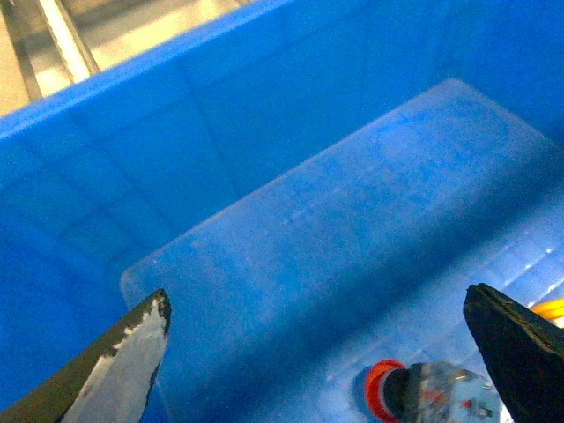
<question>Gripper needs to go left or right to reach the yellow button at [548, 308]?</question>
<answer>Right.</answer>
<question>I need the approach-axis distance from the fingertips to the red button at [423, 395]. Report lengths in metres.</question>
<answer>Around 0.039 metres.</answer>
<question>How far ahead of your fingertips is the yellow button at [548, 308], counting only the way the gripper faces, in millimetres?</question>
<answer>Around 108 millimetres.</answer>
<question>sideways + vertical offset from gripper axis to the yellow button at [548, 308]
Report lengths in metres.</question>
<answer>Right: 0.174 metres; down: 0.109 metres.</answer>
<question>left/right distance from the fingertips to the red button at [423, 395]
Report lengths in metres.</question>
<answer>Right: 0.062 metres.</answer>
